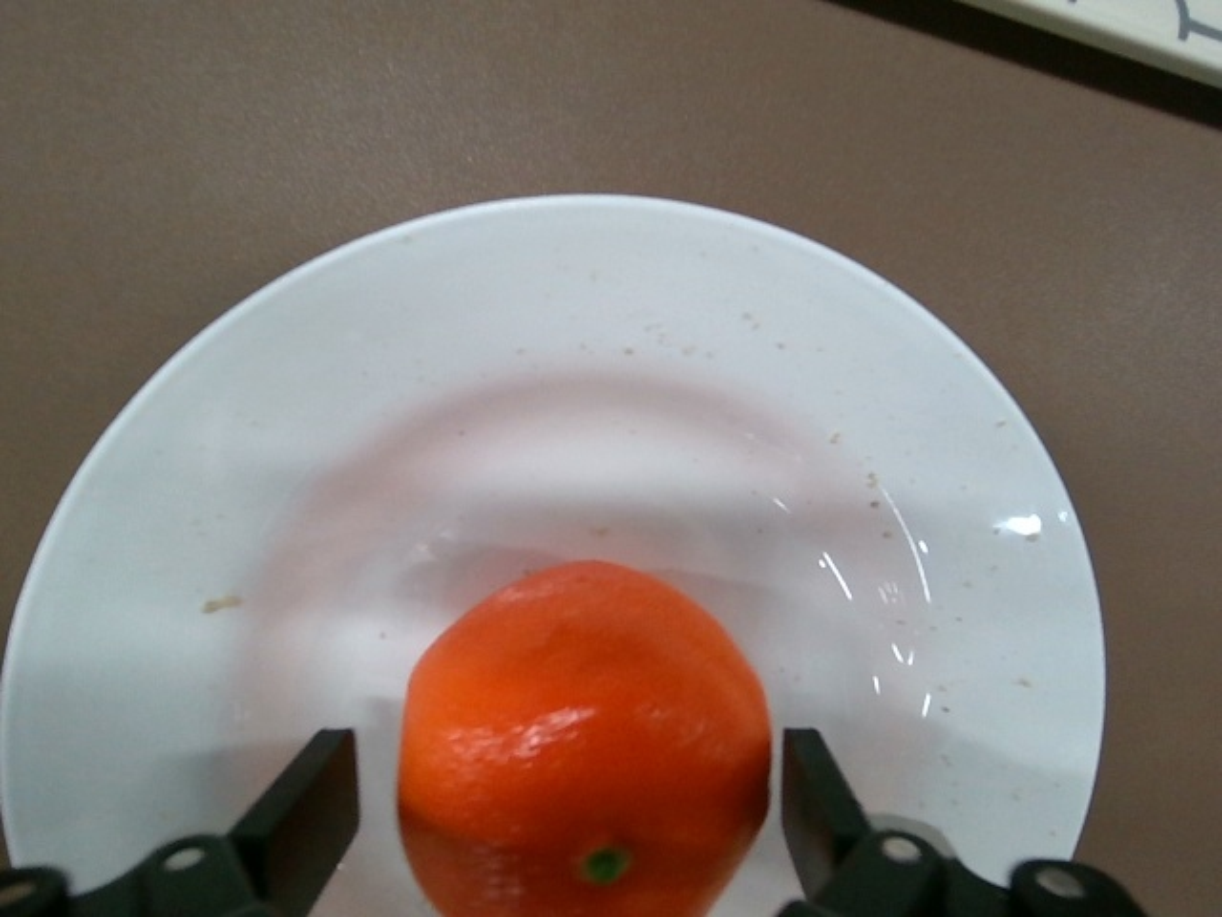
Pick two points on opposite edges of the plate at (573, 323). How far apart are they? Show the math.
True size: about 20.3 cm
Opposite edges: (25, 586), (1075, 519)
Apparent size = sqrt((1075 - 25)^2 + (586 - 519)^2) = 1052 px
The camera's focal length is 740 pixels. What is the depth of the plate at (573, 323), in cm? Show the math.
Distance = focal length * true size / apparent size = 740 * 20.3 / 1052 = 14.3 cm
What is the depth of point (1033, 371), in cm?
18.3
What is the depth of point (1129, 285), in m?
0.183
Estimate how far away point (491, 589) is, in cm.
17.0
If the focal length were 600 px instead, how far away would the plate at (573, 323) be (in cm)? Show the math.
Distance = focal length * true size / apparent size = 600 * 20.3 / 1052 = 11.6 cm
